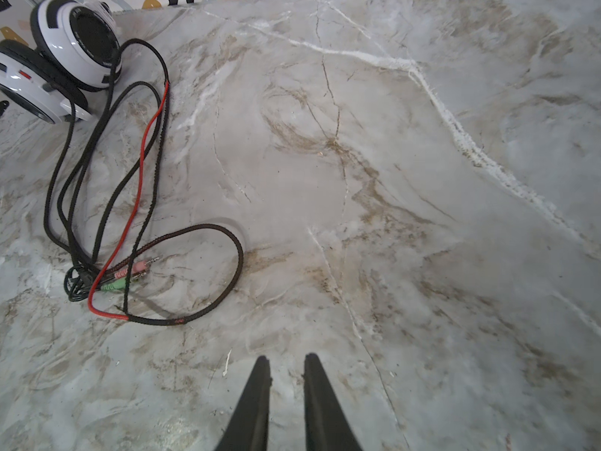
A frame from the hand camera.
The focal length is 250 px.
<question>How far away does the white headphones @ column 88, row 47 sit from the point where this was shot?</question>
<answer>0.309 m</answer>
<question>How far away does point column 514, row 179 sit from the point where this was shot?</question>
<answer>0.186 m</answer>
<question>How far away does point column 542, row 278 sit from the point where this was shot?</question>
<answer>0.164 m</answer>
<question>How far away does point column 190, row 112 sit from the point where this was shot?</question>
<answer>0.302 m</answer>
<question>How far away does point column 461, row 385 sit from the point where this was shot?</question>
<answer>0.157 m</answer>
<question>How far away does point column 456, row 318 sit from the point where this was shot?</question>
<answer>0.168 m</answer>
